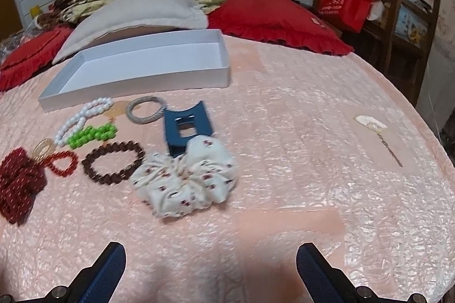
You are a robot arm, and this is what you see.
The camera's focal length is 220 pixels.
Prompt: What's the end-to-end length of the white printed scrunchie? No need to be exact. Tell me briefly.
Response: Around 86 mm, longest side.

Prompt: Which is closer to where the photo was taken from, the shallow white box or the white printed scrunchie? Tell me briefly.
Response: The white printed scrunchie is closer to the camera.

Prompt: For a two-finger grasp, how wide is the white printed scrunchie? No need to be exact. Tell me briefly.
Response: Maybe 52 mm.

